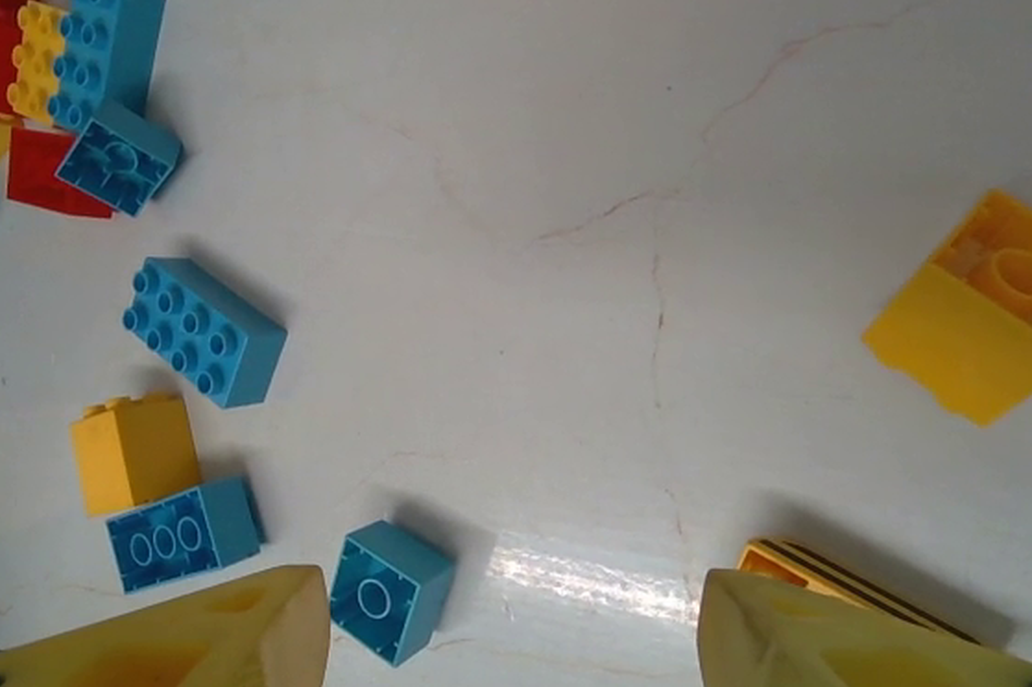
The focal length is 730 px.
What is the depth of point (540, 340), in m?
0.22
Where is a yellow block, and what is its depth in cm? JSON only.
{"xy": [135, 451], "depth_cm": 27.7}
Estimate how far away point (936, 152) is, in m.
0.17
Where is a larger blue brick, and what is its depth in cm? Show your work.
Position in the image: (204, 331)
Edges: (175, 370), (231, 292)
Size in pixels = sqrt((231 - 175)**2 + (370 - 292)**2) = 96 px
Physical size ~ 3.5 cm
Distance = focal length * physical size / size in pixels = 730 * 3.5 / 96 = 26.6 cm
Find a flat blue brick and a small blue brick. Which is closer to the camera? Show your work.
Flat blue brick: pixel (185, 534), depth ~ 27.5 cm
Small blue brick: pixel (392, 590), depth ~ 22.7 cm
Depths: 22.7 < 27.5
Closer to the camera: small blue brick
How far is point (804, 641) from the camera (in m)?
0.07
